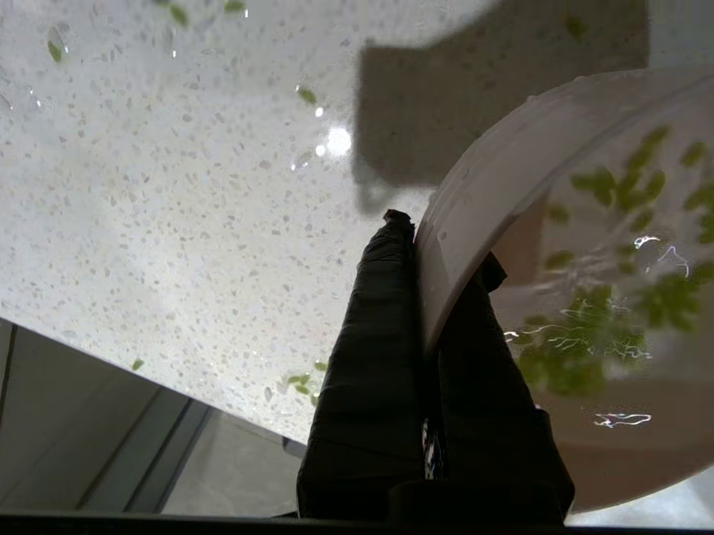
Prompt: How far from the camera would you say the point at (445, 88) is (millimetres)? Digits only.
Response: 203

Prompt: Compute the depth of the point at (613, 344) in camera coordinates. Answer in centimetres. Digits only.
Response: 15.9

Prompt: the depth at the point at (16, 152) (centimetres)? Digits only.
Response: 23.4

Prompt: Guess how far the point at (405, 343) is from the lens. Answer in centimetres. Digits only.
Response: 9.2

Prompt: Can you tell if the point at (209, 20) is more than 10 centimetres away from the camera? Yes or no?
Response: yes

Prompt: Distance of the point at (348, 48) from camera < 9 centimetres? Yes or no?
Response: no

